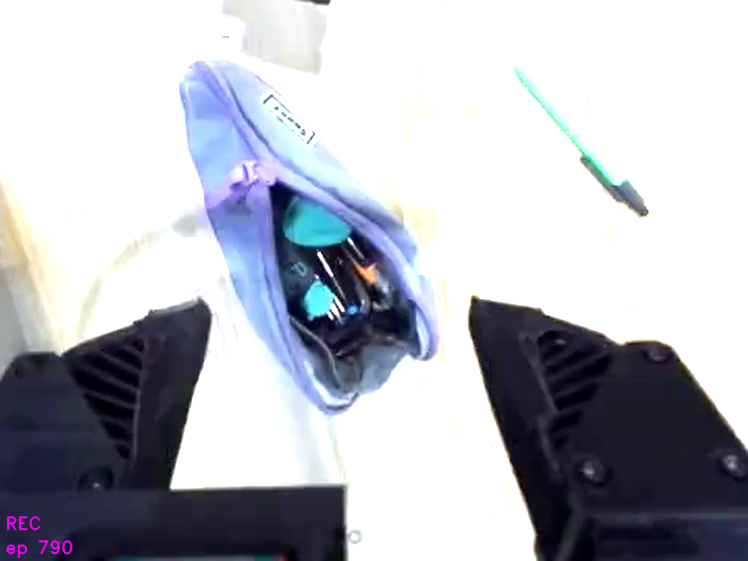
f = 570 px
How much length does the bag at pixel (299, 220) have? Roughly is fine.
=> That's around 0.21 m.
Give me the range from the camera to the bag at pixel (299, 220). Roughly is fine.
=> Roughly 0.34 m from the viewpoint.
